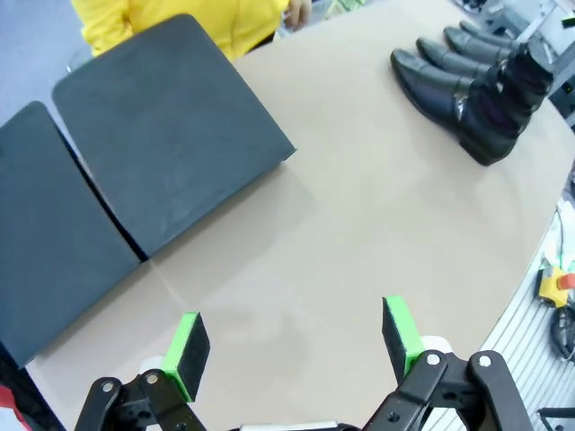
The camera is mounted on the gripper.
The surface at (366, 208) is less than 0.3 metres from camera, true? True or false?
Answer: False.
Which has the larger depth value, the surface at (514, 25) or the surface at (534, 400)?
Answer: surface at (514, 25)
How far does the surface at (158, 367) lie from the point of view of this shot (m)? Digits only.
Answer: 0.100
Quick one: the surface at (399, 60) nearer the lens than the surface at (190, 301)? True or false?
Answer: False.
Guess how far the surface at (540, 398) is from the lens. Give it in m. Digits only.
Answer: 0.528
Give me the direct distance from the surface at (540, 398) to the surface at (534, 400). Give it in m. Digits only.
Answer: 0.026
